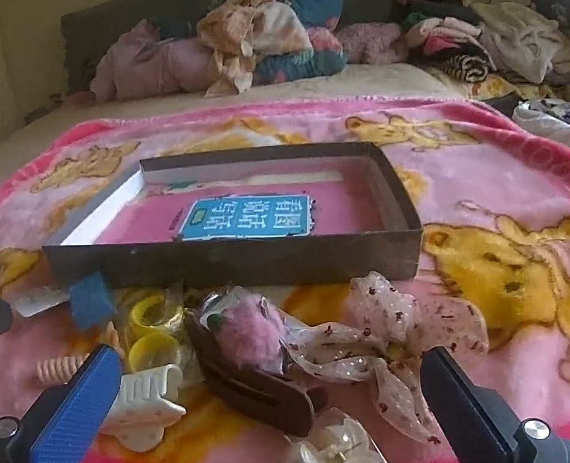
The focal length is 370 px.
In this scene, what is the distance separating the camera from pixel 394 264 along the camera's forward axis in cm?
25.1

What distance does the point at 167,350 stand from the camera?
0.687 feet

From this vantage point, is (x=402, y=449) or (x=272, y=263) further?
(x=272, y=263)

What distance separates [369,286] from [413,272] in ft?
0.192

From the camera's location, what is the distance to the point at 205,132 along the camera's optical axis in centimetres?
67.1

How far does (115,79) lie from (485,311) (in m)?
1.698

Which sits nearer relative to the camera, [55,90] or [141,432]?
[141,432]

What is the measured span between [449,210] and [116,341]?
1.017 feet

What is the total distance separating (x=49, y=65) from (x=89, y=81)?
60.9 cm

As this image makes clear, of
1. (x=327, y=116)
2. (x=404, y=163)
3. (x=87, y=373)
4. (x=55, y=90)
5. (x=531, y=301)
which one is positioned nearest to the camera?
(x=87, y=373)

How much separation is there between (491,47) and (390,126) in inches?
49.18

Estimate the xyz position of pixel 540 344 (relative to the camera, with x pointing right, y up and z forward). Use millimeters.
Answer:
(154, -65, 176)

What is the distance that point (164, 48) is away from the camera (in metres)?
1.281

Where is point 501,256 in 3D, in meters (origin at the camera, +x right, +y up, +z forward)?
(0.176, -0.018, 0.263)

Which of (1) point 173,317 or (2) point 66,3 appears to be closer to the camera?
(1) point 173,317

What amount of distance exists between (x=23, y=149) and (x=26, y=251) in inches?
36.68

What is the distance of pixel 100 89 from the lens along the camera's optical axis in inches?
60.28

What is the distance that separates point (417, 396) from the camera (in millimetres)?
159

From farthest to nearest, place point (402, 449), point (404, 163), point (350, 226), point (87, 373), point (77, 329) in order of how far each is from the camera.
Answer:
point (404, 163), point (350, 226), point (77, 329), point (402, 449), point (87, 373)

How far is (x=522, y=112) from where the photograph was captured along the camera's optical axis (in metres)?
1.193

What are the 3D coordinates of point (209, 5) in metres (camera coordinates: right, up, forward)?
(-0.396, 1.230, 1.719)

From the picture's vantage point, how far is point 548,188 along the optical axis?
36.1cm

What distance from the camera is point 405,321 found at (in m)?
0.194
